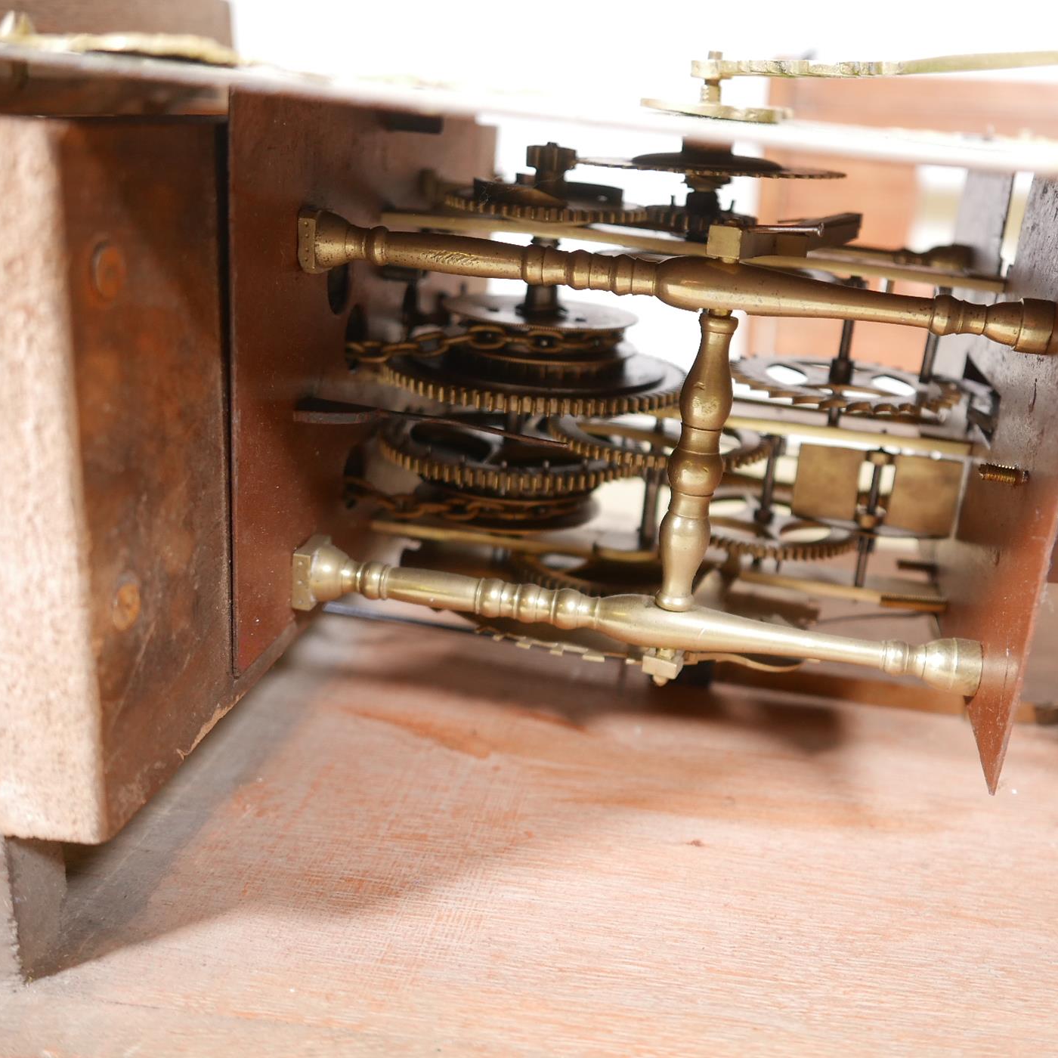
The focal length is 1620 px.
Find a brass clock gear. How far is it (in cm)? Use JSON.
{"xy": [534, 360], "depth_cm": 33.7}
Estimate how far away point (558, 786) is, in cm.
33.1
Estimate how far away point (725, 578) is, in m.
0.368
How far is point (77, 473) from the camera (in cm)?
23.5
